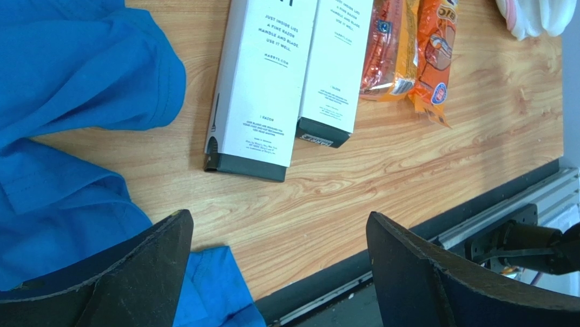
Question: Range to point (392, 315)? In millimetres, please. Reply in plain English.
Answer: The z-distance from the camera to point (392, 315) is 115 millimetres.

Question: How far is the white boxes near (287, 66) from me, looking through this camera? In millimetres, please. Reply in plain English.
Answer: In this image, the depth of the white boxes near (287, 66) is roughly 255 millimetres.

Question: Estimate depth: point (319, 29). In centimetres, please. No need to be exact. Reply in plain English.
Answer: Point (319, 29) appears at a camera distance of 27 centimetres.

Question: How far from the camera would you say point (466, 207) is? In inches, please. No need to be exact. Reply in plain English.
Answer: The z-distance from the camera to point (466, 207) is 19 inches.

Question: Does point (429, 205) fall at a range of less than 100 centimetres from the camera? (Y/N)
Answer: Y.

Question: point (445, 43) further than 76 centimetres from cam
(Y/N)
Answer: N.

